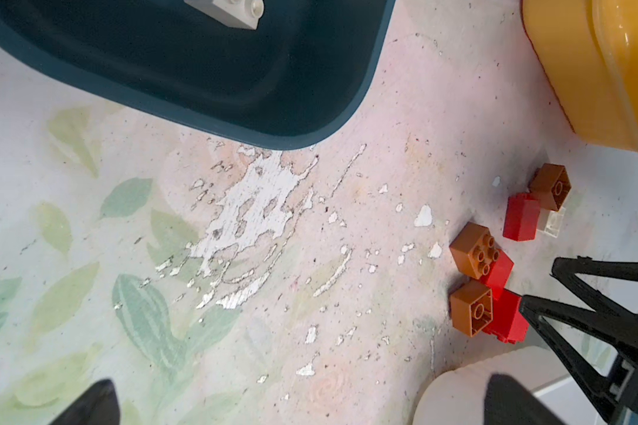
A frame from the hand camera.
> Should the jaws be shifted right to match up with the dark teal plastic tub seen at (82, 7)? Format: JSON
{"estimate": false}
> Seen from my wrist camera, is the dark teal plastic tub seen at (82, 7) above or below my line, and how far in metres? Format: JSON Positive means up.
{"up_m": 0.066}
> How far is it, along the gripper's heading, from the fingertips to the red lego seen at (520, 223) in metres? Format: JSON
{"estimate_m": 0.243}
> Looking down from my wrist, is the red lego seen at (520, 223) off to my left? Format: JSON
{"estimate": false}
> Would the hand remain short of the dark teal plastic tub seen at (82, 7) following a 0.066 m forward move along its axis? Format: JSON
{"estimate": true}
